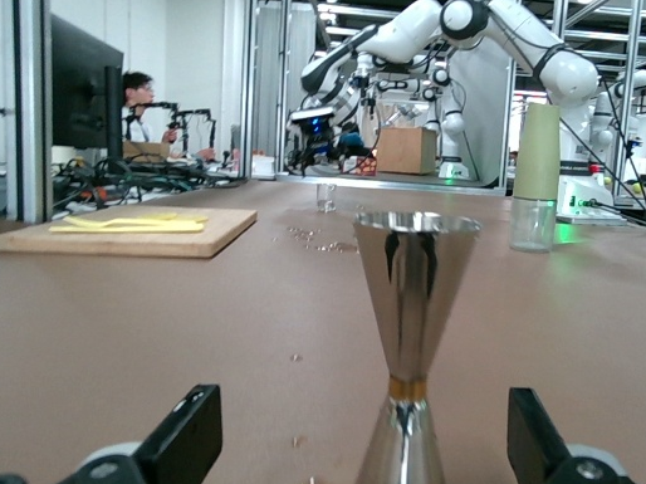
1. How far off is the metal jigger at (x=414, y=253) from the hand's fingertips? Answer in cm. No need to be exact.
5
